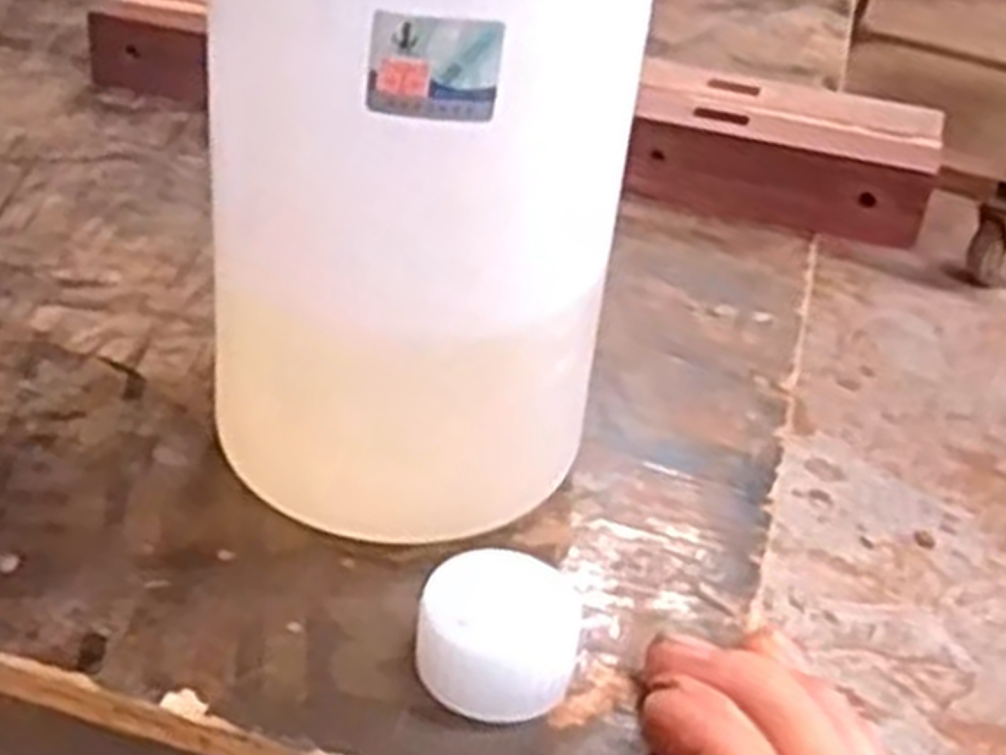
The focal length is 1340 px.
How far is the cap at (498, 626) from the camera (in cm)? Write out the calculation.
Edge pixels: (497, 548), (497, 725)
Real size ≈ 3.7 cm
Size in the image = 725 − 548 = 177 px
Distance = focal length × real size / size in the image = 1340 × 3.7 / 177 = 28.0 cm
